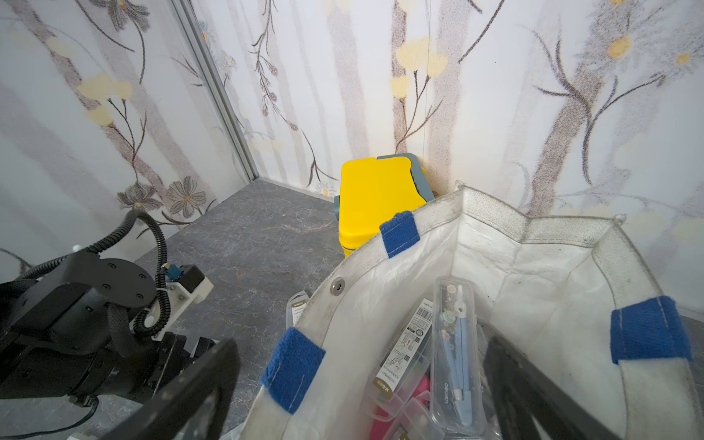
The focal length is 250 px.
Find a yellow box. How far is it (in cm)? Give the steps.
Location: (377, 187)
Opposite edges: (339, 210), (424, 199)
Size in the image = sqrt((424 - 339)^2 + (210 - 199)^2) = 86 px
Physical size: about 14.0 cm
Depth = focal length * physical size / size in the image = 250 * 14.0 / 86 = 40.7 cm
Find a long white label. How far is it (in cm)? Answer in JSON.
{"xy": [394, 365], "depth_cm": 27.0}
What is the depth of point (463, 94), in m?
0.412
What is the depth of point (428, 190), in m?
0.420
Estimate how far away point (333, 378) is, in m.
0.201
